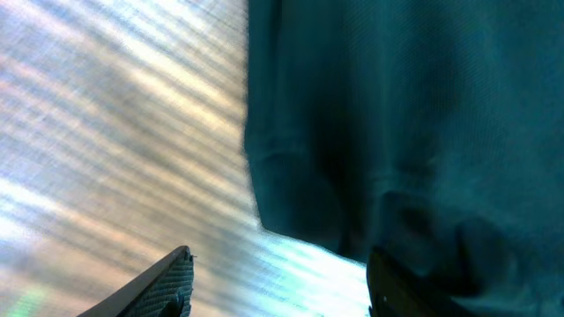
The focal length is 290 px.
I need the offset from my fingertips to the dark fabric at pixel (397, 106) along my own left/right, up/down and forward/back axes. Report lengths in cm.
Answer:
4.5 right / 4.2 up / 3.7 forward
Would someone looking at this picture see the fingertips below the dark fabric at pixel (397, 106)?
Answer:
yes
